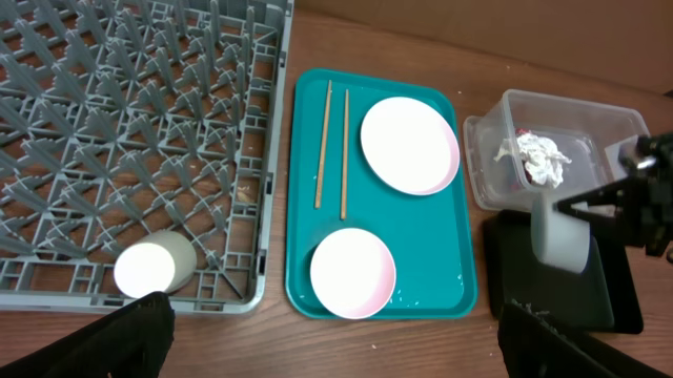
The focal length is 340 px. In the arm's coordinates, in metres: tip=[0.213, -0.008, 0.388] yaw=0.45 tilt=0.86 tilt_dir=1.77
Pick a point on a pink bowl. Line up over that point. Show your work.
Pink bowl: at (353, 273)
Spot straight below the gripper: (253, 317)
Offset right in the picture ~ 0.131 m
Offset up in the picture ~ 0.060 m
Picture right, in the arm's axes = (cos(yaw), sin(yaw)) = (cos(0.45), sin(0.45)) = (0.900, 0.435)
Picture up, in the arm's axes = (-sin(yaw), cos(yaw)) = (-0.435, 0.900)
Move = offset right * picture right + offset up * picture up = 0.131 * (0.900, 0.435) + 0.060 * (-0.435, 0.900) = (0.092, 0.111) m
Target = tip + move = (0.213, -0.008) + (0.092, 0.111) = (0.305, 0.103) m
Distance to move = sqrt(0.092**2 + 0.111**2) = 0.144 m
Lined up already (within 0.02 m)? 0.144 >= 0.02, so no
